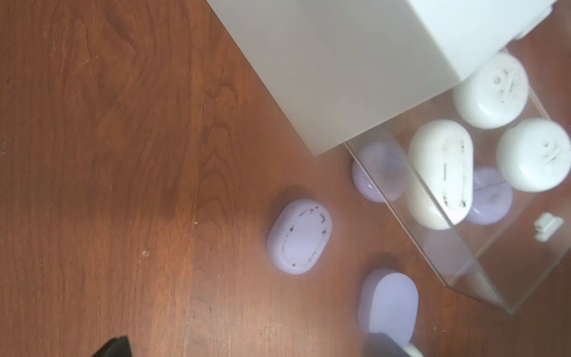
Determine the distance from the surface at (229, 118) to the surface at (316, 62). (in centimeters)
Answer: 9.4 cm
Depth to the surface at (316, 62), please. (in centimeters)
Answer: 16.1 cm
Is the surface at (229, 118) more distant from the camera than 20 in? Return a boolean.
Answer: False
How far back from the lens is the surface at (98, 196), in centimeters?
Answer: 19.6 cm
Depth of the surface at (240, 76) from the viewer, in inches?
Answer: 9.1 in
